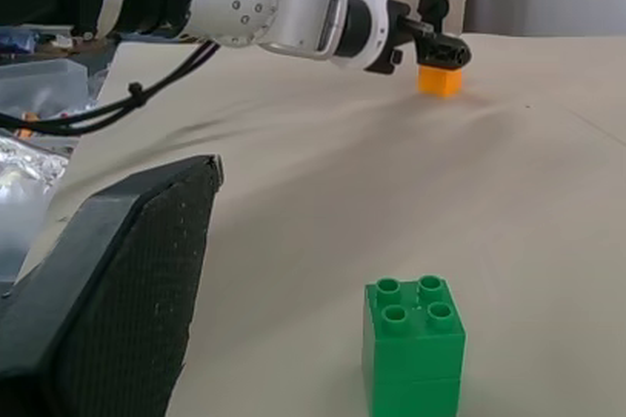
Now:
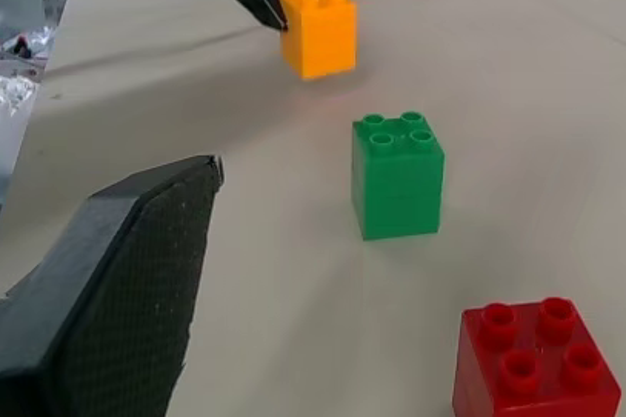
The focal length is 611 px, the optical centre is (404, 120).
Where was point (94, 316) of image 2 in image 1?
on the gripper
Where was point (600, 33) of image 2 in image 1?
out of view
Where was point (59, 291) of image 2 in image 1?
on the gripper
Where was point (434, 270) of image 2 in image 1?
out of view
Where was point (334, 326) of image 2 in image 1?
out of view
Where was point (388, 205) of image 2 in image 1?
[401, 386]
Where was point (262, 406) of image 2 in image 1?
out of view
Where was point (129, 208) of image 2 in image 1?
on the gripper
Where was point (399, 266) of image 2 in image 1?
out of view
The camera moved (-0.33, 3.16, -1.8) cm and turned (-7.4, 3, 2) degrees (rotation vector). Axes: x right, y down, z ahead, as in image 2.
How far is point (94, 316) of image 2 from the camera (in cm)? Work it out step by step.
Same point in image 1: it moves with the camera, so can't triangulate
Depth by eye ≈ 6.0 cm
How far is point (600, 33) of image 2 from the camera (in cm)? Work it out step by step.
Same point in image 1: out of view, so can't triangulate
Depth by eye ≈ 48.6 cm
